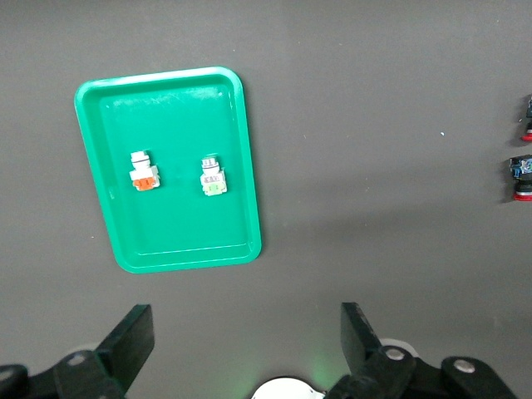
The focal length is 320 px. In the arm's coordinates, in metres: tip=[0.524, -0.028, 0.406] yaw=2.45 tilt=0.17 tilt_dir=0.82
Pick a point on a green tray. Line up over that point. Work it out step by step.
Green tray: pixel (181, 116)
Spot straight below the gripper: (264, 177)
Offset right in the image ≈ -0.135 m
Offset up in the image ≈ 0.106 m
Image right, in the arm's axes = (cos(yaw), sin(yaw)) = (cos(2.45), sin(2.45)) = (-0.770, 0.638)
Image up, in the arm's axes = (-sin(yaw), cos(yaw)) = (-0.638, -0.770)
Move = offset right × image right + offset up × image up = -0.135 × (-0.770, 0.638) + 0.106 × (-0.638, -0.770) = (0.036, -0.168) m
New position = tip + move = (0.524, -0.028) + (0.036, -0.168) = (0.560, -0.196) m
Distance to move = √(0.036² + (-0.168)²) = 0.172 m
Lined up before the move (within 0.02 m)? 0.172 ≥ 0.02, so no
